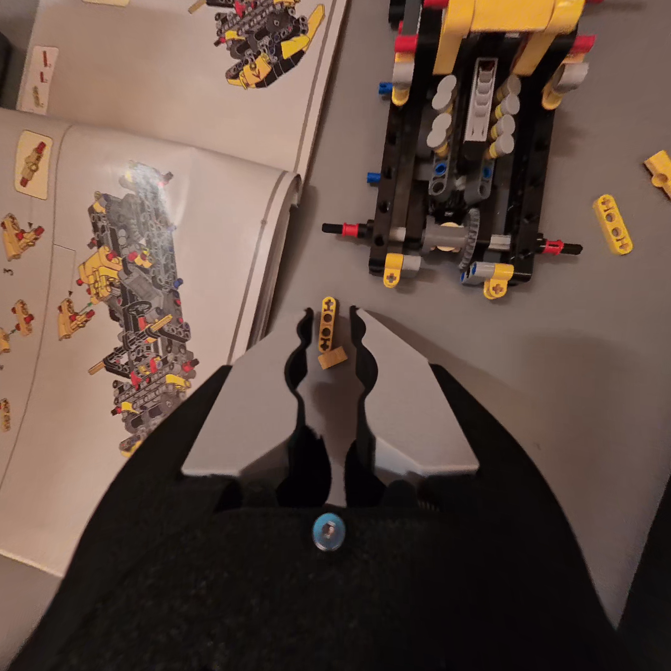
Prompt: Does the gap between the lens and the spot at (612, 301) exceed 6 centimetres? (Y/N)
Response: Y.

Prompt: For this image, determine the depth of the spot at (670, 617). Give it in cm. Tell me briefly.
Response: 12.8 centimetres from the camera.

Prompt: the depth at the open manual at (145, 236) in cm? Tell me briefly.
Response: About 15.7 centimetres from the camera.

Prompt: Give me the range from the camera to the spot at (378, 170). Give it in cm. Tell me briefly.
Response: Estimated at 15.7 centimetres.

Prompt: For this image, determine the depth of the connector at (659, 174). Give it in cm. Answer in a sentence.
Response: It's about 13.9 centimetres away.

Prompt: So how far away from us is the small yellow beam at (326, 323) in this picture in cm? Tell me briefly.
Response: Looks like 15.7 centimetres.

